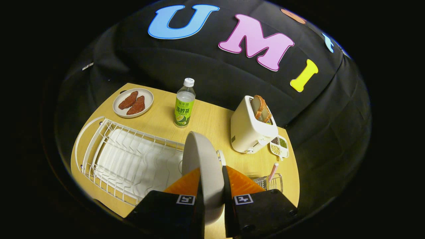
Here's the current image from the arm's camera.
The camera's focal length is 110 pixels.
With the gripper opened to 1 inch, will the green-labelled bottle at pixel (x=185, y=105) fit between the fingers? (Y/N)
Answer:
N
distance camera the wooden table at pixel (x=212, y=119)
Use inches. A rough figure will do.
Answer:
approximately 20 inches
Say which is nearer to the lens: the pale grey plate at pixel (x=203, y=166) or the pink striped grip at pixel (x=274, y=169).
Answer:
the pale grey plate
Identify the one closer to the camera: the green-labelled bottle at pixel (x=185, y=105) or the small seasoning dish at pixel (x=279, y=146).
Answer:
the green-labelled bottle
